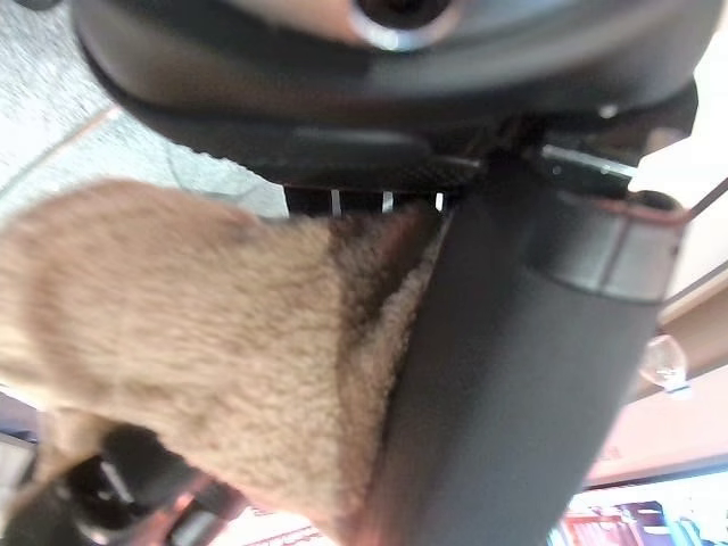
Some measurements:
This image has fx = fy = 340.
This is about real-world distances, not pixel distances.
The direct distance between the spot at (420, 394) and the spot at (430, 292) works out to 2.0 cm.
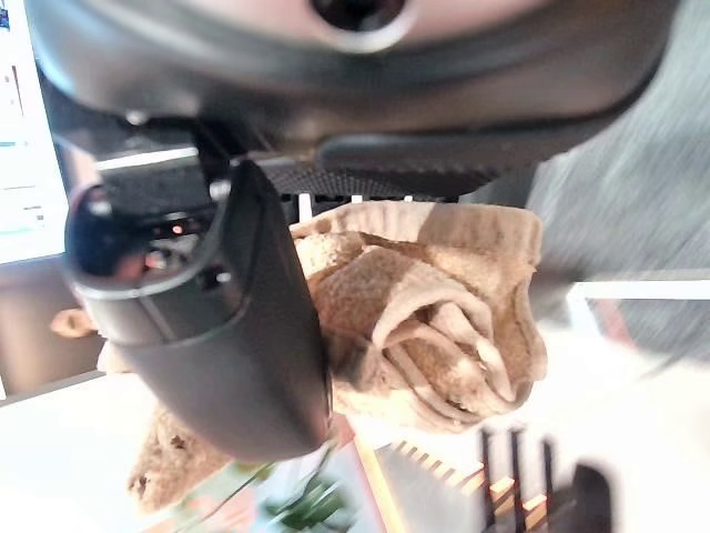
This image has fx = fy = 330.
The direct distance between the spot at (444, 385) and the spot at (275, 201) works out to 6.8 cm.
